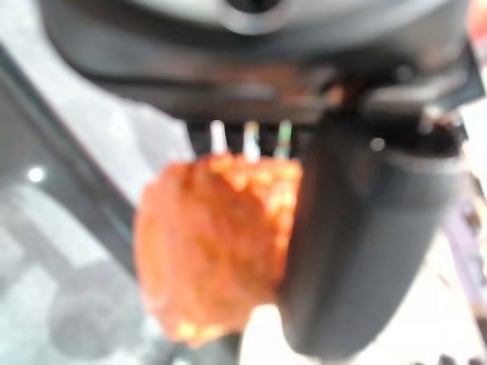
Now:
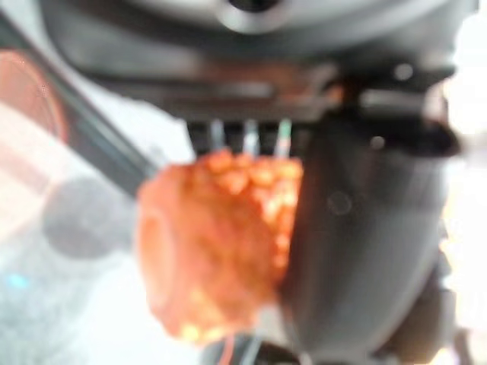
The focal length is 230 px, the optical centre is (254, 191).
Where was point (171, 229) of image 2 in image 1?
moved
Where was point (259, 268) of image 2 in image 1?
moved
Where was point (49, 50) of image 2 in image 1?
[93, 140]
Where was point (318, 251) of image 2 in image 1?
on the gripper
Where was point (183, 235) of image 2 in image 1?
moved
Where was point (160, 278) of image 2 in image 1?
moved
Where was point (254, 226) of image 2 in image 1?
moved
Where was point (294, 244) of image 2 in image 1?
on the gripper
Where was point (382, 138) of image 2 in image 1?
on the gripper
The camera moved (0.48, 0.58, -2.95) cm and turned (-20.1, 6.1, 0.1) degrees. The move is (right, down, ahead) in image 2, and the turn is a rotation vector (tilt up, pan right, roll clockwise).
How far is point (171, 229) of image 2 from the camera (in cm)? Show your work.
Match in image 1: it moved, so can't triangulate
Estimated depth ≈ 8.6 cm
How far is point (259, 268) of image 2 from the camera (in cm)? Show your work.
Match in image 1: it moved, so can't triangulate
Estimated depth ≈ 8.2 cm
